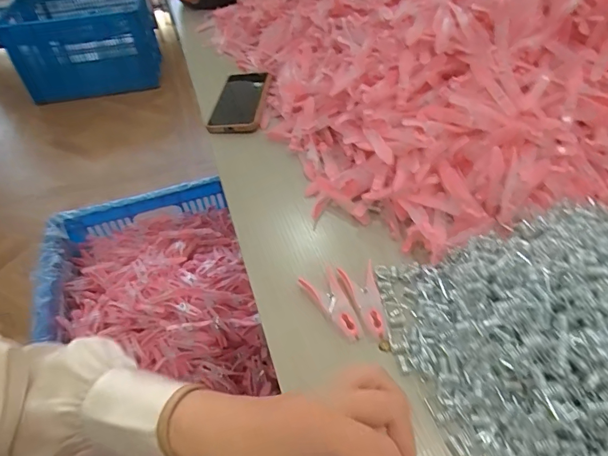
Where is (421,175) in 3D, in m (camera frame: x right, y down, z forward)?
(0.119, -0.053, 0.432)

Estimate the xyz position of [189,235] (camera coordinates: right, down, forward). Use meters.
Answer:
(-0.266, 0.018, 0.989)

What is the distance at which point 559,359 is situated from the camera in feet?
0.978

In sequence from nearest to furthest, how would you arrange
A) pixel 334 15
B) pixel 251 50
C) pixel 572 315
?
pixel 572 315, pixel 334 15, pixel 251 50

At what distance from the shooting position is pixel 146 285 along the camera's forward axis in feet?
2.751

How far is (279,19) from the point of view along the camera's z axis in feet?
2.342

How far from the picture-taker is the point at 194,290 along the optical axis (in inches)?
31.99

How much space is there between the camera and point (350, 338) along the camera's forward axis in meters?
0.371

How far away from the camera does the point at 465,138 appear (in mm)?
452

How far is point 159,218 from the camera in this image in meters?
1.040

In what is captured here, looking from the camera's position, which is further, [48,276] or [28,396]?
[48,276]

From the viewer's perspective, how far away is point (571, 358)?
0.298 m

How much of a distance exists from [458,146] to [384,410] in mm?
307

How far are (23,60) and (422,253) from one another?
253.1cm

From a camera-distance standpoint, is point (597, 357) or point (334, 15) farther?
point (334, 15)

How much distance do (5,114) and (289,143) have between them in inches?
97.65

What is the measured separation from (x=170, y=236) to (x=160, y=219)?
0.073 metres

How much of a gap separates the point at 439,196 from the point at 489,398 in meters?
0.209

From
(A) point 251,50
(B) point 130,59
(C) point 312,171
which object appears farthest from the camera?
(B) point 130,59

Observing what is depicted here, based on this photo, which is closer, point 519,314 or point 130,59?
point 519,314

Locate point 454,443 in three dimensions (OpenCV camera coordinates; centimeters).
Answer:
(10.8, 15.5, 30.7)

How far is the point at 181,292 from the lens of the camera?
31.73 inches

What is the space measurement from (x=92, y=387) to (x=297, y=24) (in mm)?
600
